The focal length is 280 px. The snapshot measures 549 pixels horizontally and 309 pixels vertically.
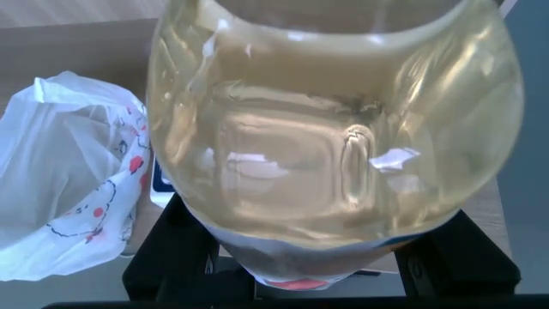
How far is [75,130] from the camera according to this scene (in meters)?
0.520

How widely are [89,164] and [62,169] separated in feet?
0.169

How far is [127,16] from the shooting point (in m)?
0.619

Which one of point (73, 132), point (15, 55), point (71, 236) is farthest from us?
point (15, 55)

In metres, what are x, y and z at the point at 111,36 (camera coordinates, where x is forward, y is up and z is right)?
(0.622, 0.260, -0.359)

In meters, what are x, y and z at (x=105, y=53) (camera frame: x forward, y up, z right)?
(0.605, 0.215, -0.362)

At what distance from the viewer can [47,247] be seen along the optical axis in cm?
38.2

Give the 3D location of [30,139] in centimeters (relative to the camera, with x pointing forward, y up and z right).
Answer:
(47.2, 2.3, -41.1)

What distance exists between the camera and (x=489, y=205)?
15.55 inches

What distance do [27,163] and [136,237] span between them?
230 millimetres

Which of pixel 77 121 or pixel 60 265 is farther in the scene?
pixel 77 121

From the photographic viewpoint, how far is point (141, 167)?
0.435 meters

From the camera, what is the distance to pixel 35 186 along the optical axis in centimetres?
47.6

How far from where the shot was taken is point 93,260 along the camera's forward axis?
16.42 inches

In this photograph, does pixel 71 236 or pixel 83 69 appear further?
pixel 83 69

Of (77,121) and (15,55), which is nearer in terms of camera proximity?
(77,121)

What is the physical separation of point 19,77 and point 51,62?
75 mm

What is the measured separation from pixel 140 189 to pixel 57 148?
20.7cm

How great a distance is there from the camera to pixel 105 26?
63.6 cm

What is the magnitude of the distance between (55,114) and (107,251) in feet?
0.920

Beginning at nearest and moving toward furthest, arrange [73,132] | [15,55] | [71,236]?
[71,236] → [73,132] → [15,55]

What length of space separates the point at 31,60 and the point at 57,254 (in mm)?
492

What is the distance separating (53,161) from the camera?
1.635 feet
